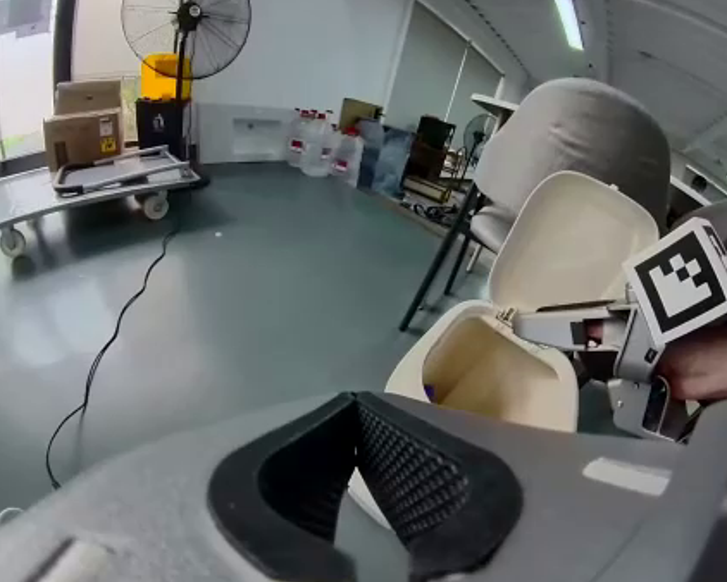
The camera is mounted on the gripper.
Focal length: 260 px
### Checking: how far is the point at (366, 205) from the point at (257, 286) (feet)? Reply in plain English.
Looks like 3.9 feet.

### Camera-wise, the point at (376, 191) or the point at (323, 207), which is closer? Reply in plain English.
the point at (323, 207)

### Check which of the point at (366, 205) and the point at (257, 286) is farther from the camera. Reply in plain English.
The point at (366, 205) is the farther one.

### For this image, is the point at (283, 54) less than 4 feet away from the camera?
No.

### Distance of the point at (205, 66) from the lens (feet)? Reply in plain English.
The point at (205, 66) sits about 4.1 feet away.

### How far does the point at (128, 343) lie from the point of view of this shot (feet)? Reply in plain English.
1.9 feet, roughly.

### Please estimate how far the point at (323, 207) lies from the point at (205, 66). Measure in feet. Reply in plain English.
Somewhere around 4.5 feet.

